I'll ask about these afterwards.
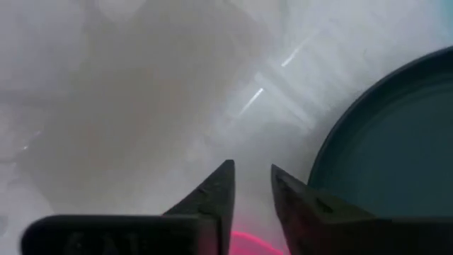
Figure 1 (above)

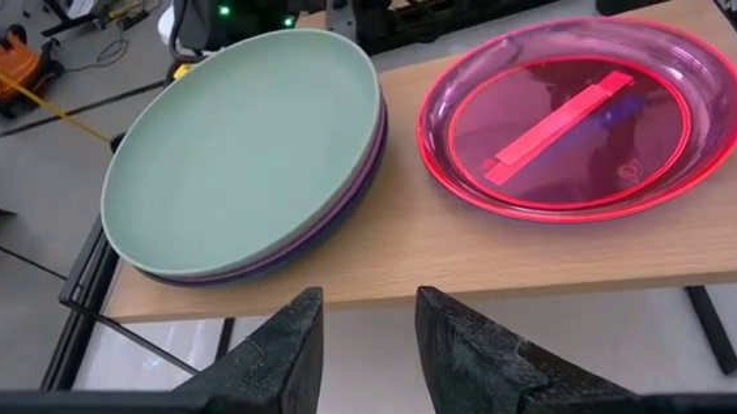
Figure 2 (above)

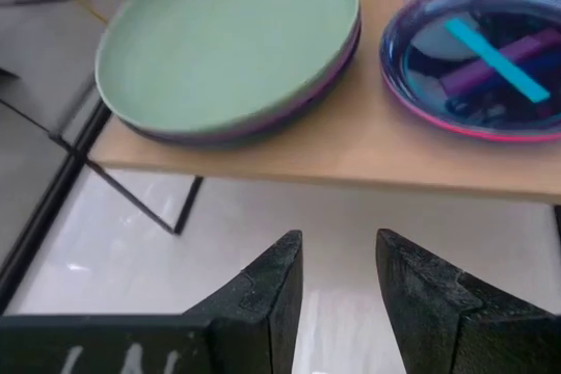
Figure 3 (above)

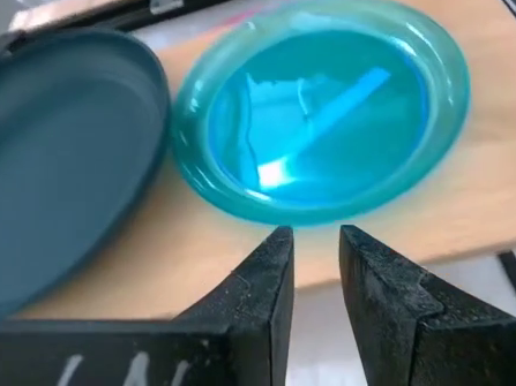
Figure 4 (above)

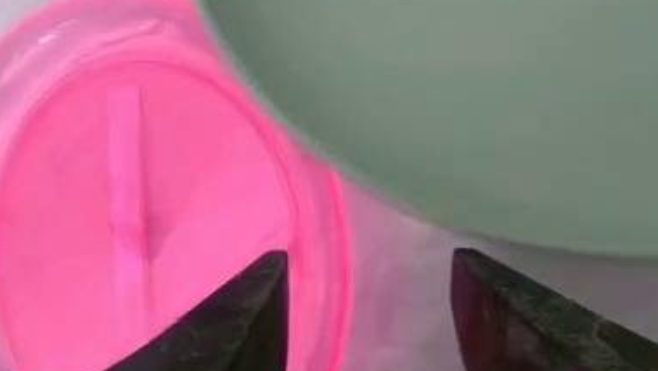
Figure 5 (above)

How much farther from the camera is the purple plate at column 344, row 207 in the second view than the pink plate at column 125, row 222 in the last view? 66 millimeters.
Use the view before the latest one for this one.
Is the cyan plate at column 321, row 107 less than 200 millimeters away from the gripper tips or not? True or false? True.
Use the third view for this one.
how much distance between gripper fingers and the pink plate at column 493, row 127 150 millimeters.
